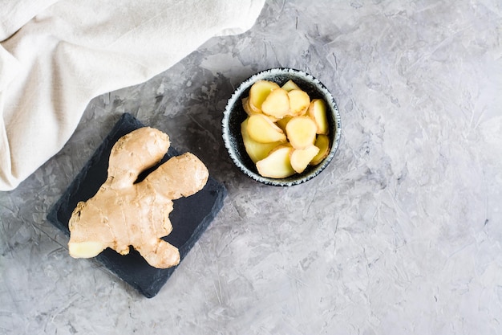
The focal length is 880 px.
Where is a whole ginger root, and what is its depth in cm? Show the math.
Position in the image: (135, 201)
Edges: (89, 257), (187, 153)
Span in pixels = √((187 - 89)² + (257 - 153)²) = 143 px
Physical span ≈ 10.8 cm
Distance from the camera = focal length × physical span / span in pixels = 880 × 10.8 / 143 = 66.5 cm
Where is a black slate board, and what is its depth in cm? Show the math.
Position in the image: (180, 216)
Edges: (78, 174), (190, 247)
Span in pixels = √((190 - 78)² + (247 - 174)²) = 134 px
Physical span ≈ 10.7 cm
Distance from the camera = focal length × physical span / span in pixels = 880 × 10.7 / 134 = 70.3 cm
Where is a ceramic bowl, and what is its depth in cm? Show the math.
Position in the image: (240, 116)
Edges: (226, 148), (332, 96)
Span in pixels = √((332 - 226)² + (148 - 96)²) = 118 px
Physical span ≈ 9.3 cm
Distance from the camera = focal length × physical span / span in pixels = 880 × 9.3 / 118 = 69.4 cm
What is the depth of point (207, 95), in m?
0.73
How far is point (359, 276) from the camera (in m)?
0.72
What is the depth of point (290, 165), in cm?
68.5
